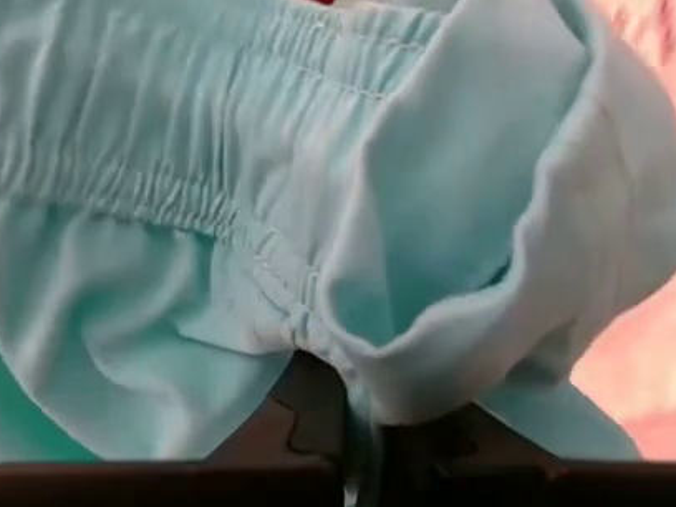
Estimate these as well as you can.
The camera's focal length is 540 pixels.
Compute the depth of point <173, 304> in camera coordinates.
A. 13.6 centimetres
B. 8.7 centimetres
A
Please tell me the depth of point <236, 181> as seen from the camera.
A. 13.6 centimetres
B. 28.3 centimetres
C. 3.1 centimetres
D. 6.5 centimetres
A
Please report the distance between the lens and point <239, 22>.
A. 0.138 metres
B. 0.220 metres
A
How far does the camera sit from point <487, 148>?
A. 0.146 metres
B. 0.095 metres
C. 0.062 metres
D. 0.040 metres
B
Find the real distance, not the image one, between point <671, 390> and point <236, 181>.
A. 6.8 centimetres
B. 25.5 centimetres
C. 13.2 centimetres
B
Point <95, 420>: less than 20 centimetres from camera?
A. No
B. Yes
B
